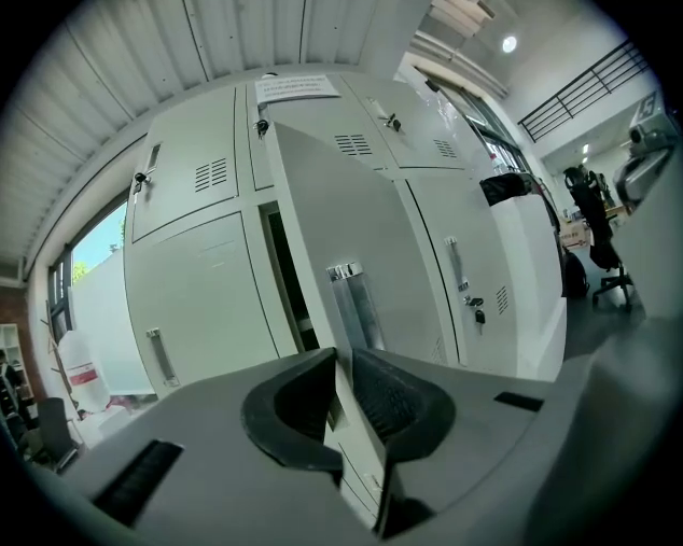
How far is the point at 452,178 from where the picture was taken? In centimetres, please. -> 34.9 centimetres, roughly.
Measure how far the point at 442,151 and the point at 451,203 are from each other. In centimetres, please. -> About 18.4 centimetres, straight-line.
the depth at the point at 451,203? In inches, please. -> It's roughly 13.1 inches from the lens.
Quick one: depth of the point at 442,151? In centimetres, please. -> It's roughly 35.8 centimetres from the lens.
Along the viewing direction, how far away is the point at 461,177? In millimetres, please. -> Maybe 359 millimetres.
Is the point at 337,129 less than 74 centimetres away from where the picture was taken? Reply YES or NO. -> YES
